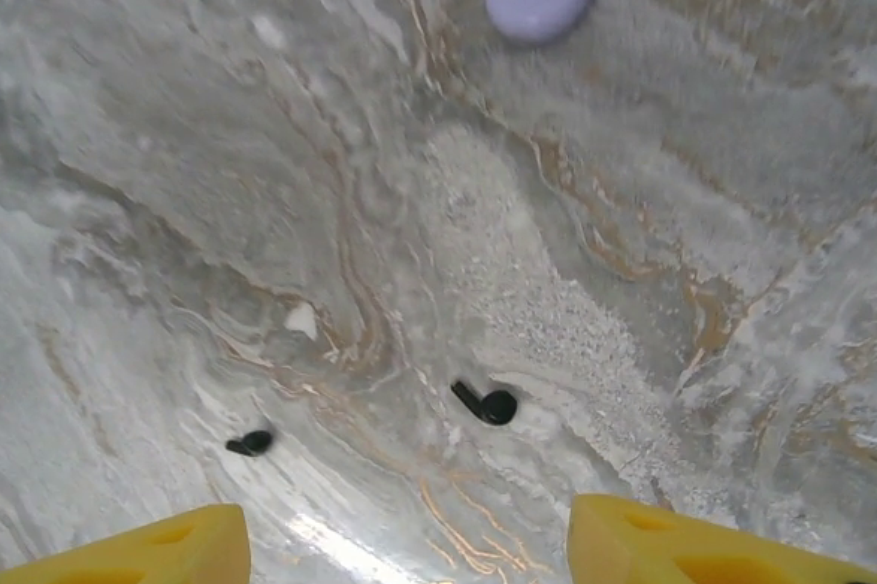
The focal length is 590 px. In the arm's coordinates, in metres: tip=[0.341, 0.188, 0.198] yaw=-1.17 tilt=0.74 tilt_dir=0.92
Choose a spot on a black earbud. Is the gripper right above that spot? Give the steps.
Black earbud: at (496, 408)
Going straight down, the gripper lands at: (577, 450)
Gap right in the image ≈ -0.033 m
Gap up in the image ≈ 0.019 m
Image right, in the arm's axes = (cos(yaw), sin(yaw)) = (cos(-1.17), sin(-1.17)) = (0.390, -0.921)
Image up, in the arm's axes = (-sin(yaw), cos(yaw)) = (0.921, 0.390)
Move = gap right · image right + gap up · image up = -0.033 · (0.390, -0.921) + 0.019 · (0.921, 0.390) = (0.005, 0.038) m
New position = tip + move = (0.341, 0.188) + (0.005, 0.038) = (0.346, 0.226) m
Length of the move = √(0.005² + 0.038²) = 0.038 m
Lined up (within 0.02 m)? 0.038 ≥ 0.02, so no
